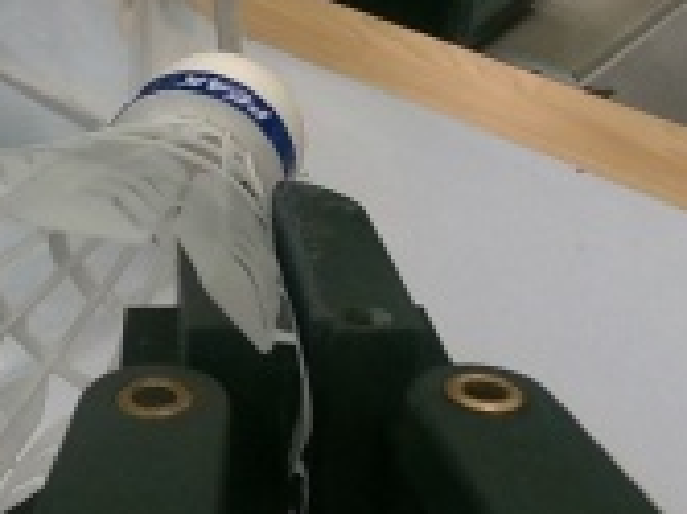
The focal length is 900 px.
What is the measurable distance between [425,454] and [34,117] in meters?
0.41

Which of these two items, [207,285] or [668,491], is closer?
[207,285]

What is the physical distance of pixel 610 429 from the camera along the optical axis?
319 mm

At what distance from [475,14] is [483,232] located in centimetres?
147.1

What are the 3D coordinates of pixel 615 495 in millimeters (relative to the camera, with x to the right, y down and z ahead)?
(19, 17, 66)

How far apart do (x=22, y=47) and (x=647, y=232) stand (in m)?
0.32

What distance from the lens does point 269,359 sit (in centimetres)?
8.6

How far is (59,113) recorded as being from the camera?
444 millimetres

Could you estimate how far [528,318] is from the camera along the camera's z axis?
0.36 meters

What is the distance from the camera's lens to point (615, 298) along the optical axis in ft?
1.21

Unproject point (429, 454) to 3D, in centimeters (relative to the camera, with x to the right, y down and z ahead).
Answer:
(0.7, 1.6, 7.2)

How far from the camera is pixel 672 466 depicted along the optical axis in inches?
12.20

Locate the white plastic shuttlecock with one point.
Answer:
[6, 269]

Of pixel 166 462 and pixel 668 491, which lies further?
pixel 668 491

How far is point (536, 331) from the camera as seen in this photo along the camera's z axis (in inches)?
13.89

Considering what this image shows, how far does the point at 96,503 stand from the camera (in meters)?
0.06

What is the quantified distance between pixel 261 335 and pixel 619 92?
1925 mm

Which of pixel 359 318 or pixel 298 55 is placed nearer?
pixel 359 318
